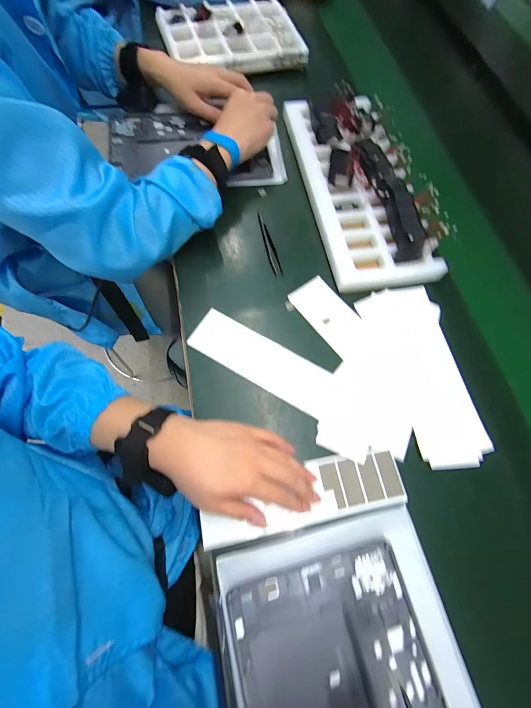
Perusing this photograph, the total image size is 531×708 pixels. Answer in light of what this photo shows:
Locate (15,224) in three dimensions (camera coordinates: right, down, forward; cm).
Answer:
(-25.6, -13.3, 32.1)

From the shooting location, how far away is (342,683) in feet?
0.916

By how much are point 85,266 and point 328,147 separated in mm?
407

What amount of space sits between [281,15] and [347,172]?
46.0 cm

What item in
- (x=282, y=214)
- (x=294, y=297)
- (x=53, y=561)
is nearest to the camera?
(x=53, y=561)

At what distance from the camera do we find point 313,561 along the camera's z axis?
12.13 inches

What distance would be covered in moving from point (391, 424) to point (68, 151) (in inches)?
17.28

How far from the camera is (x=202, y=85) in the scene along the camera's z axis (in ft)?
1.635

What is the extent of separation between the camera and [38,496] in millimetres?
215

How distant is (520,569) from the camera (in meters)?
0.329

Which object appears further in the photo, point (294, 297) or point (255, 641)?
point (294, 297)

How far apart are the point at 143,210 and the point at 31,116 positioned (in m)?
0.112

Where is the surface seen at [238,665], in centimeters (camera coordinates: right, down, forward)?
(-2.3, 27.1, 27.1)

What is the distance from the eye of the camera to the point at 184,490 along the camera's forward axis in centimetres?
29.1

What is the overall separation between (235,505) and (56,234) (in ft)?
1.069

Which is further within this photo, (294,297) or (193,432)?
(294,297)

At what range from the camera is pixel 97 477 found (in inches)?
12.98

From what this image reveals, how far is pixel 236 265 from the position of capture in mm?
441

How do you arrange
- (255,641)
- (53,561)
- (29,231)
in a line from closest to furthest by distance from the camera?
(53,561) < (255,641) < (29,231)

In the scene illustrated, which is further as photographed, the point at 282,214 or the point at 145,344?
the point at 145,344

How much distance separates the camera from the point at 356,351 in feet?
1.309

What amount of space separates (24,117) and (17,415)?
0.873 ft

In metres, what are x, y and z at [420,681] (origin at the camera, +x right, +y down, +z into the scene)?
(0.139, 0.293, 0.280)
